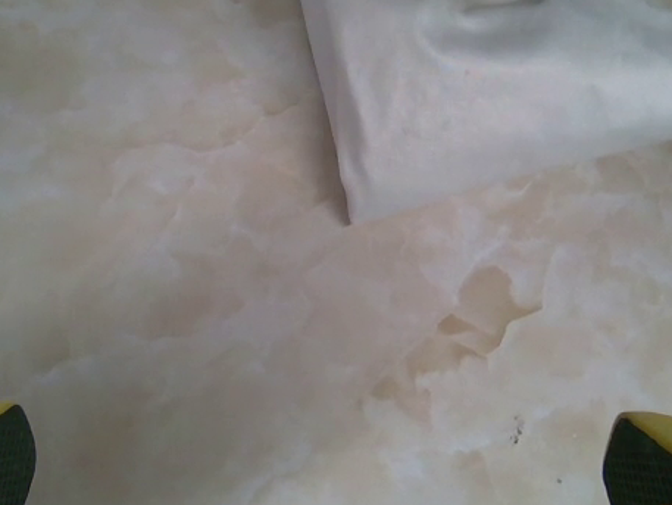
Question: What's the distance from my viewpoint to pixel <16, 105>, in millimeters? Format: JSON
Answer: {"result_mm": 212}

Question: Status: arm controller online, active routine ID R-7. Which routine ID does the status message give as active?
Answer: The active routine ID is R-7.

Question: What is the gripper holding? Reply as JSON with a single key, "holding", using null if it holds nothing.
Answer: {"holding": null}

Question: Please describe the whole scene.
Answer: A pale, marbled surface in cream and beige fills most of the view. A piece of white fabric lies at the upper right, with one corner pointing down towards the middle. Dark fingertips with yellow parts show in the bottom corners, and there are a few small dark specks on the surface at the lower right.

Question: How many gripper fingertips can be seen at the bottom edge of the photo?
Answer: Two gripper fingertips can be seen.

